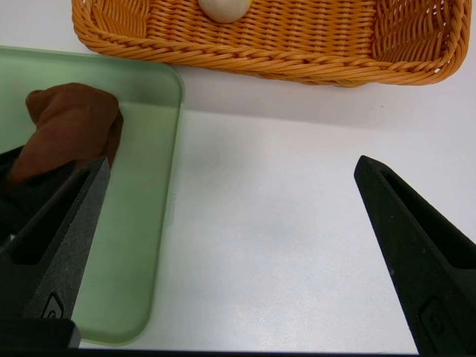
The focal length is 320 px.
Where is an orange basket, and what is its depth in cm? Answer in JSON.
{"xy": [340, 42], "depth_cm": 31.3}
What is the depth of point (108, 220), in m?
0.31
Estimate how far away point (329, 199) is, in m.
0.30
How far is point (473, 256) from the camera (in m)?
0.07
